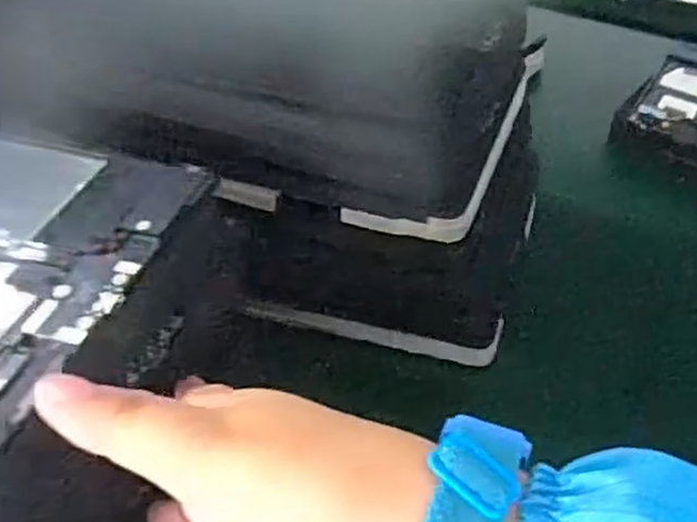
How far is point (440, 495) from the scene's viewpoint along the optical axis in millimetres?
193

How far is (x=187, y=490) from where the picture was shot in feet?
0.690

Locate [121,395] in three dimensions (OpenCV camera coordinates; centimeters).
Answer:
(-5.8, 3.6, 22.4)

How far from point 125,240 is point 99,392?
81 millimetres

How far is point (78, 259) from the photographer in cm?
29.0

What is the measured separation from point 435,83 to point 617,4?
0.481 metres

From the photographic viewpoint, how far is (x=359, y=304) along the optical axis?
0.424 meters

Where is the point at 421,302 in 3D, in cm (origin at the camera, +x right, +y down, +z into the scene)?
(4.5, 2.4, 42.2)

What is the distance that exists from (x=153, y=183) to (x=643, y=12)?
608 mm

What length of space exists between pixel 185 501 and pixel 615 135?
0.465m

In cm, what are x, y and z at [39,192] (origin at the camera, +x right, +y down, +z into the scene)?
(-11.7, -2.9, 33.1)

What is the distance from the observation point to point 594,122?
1.916ft

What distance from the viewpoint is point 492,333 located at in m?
0.422

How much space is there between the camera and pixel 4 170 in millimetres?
340

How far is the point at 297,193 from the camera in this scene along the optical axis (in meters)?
0.375

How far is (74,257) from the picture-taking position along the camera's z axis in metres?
0.291
